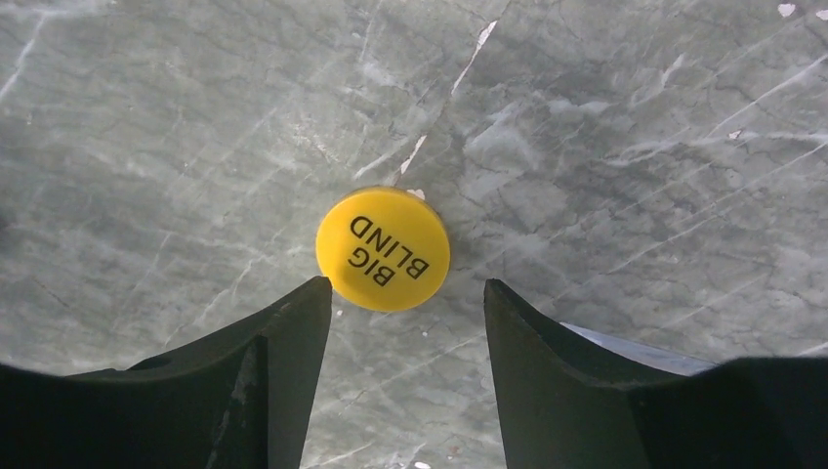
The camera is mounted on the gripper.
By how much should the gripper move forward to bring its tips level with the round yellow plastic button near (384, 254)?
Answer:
0.5in.
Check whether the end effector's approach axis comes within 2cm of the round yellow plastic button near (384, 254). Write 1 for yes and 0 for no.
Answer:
1
